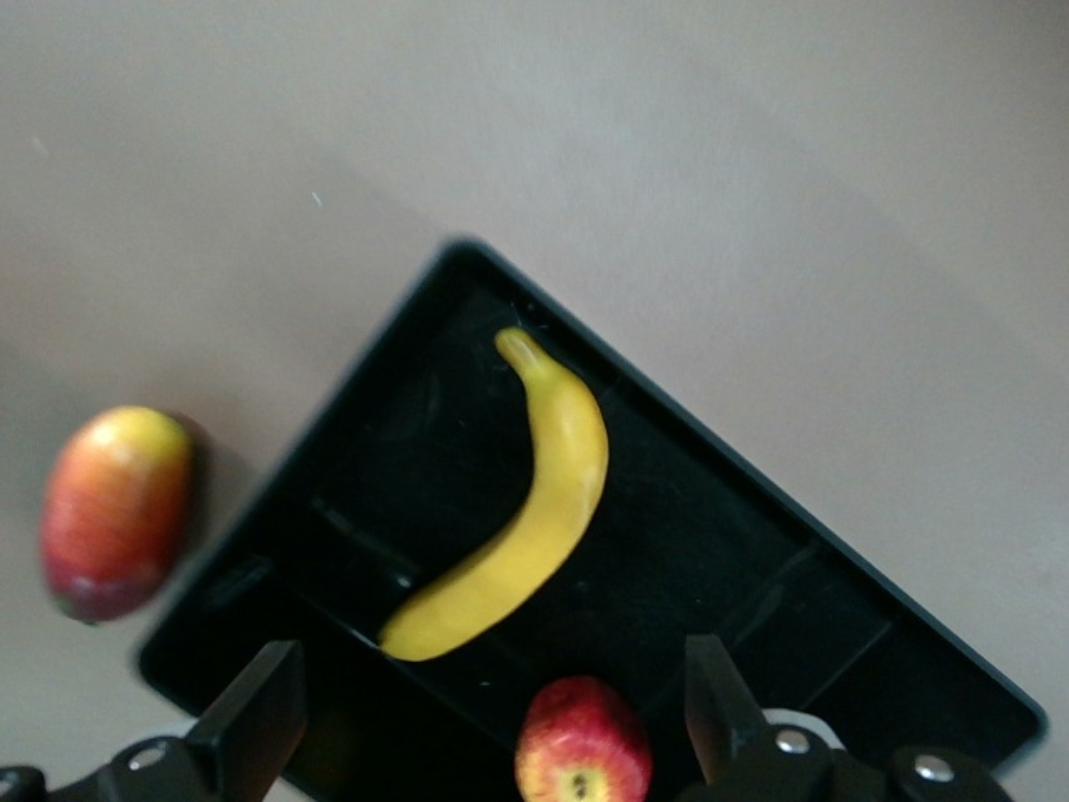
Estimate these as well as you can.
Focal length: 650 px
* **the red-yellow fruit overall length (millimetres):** 116
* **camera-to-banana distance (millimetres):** 317
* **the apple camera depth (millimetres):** 319
